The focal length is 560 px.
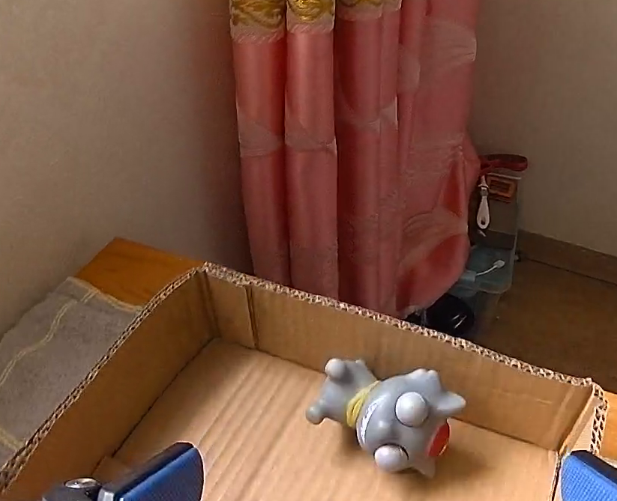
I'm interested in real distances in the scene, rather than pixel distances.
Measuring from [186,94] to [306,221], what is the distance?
0.207m

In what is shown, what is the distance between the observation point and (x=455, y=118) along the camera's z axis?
0.898 metres

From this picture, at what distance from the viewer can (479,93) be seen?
45.19 inches

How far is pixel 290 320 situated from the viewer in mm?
334

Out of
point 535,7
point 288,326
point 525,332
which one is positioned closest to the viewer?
point 288,326

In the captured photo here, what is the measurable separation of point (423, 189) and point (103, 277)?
0.605 metres

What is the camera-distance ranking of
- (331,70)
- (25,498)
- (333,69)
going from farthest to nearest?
(333,69)
(331,70)
(25,498)

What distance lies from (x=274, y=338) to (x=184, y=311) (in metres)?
0.059

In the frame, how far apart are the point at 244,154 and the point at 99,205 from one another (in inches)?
7.35

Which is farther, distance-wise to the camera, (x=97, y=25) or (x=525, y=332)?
(x=525, y=332)

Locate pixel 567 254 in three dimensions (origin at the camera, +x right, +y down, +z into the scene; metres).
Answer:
(0.622, -0.002, 1.247)

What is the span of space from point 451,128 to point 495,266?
0.959 feet

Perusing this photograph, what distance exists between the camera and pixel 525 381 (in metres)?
0.275

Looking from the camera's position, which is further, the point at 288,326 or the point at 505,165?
the point at 505,165

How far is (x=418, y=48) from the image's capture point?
740mm

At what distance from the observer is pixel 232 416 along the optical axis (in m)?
0.325

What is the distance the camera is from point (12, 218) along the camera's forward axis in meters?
0.416

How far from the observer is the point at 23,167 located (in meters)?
0.417

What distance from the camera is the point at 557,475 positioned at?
0.911 ft

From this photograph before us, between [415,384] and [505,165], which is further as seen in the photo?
[505,165]

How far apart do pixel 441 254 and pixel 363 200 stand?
0.338 metres

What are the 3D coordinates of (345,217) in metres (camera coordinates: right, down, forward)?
(0.048, -0.044, 0.737)

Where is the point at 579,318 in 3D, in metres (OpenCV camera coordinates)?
(0.602, 0.143, 1.137)
